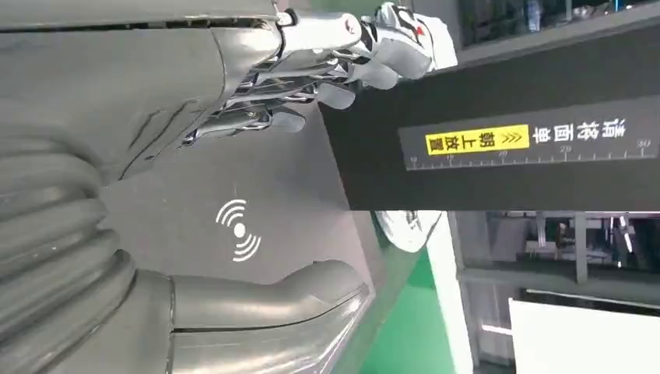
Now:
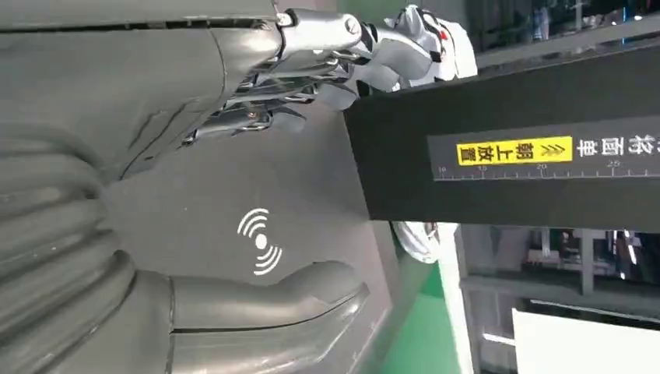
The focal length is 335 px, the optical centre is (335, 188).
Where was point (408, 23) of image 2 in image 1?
[384, 21]
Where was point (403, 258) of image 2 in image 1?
[388, 248]
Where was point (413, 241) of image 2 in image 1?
[396, 230]
